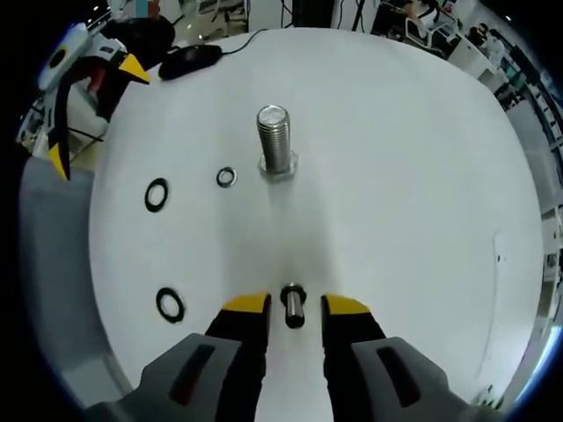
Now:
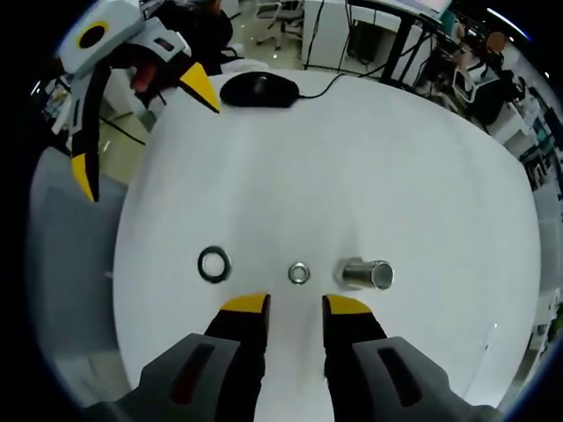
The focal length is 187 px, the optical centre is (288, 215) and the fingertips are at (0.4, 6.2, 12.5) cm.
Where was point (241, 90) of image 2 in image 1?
[173, 64]
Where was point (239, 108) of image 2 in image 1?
[174, 80]
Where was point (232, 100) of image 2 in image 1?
[168, 75]
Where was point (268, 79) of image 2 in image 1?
[197, 50]
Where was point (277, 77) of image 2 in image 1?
[204, 46]
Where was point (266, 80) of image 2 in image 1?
[195, 51]
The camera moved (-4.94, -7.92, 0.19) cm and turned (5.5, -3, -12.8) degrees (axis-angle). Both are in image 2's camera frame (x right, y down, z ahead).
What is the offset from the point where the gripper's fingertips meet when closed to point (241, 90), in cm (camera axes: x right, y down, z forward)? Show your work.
Match in image 1: (173, 64)
Lens distortion: too large to triangulate
Depth ≈ 20.2 cm
Right of the camera ≈ -6.2 cm
Down from the camera ≈ -16.5 cm
Offset = (right, down, depth) − fingertips = (-6.2, -16.5, 20.2) − (0.4, 6.2, 12.5) = (-6.6, -22.7, 7.7) cm
Would closing now pinch that exact spot? no
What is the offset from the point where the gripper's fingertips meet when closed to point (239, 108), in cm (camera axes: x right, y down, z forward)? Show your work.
Match in image 1: (174, 80)
Lens distortion: too large to triangulate
Depth ≈ 22.1 cm
Right of the camera ≈ -6.7 cm
Down from the camera ≈ -14.7 cm
Offset = (right, down, depth) − fingertips = (-6.7, -14.7, 22.1) − (0.4, 6.2, 12.5) = (-7.1, -20.9, 9.6) cm
Would closing now pinch that exact spot? no
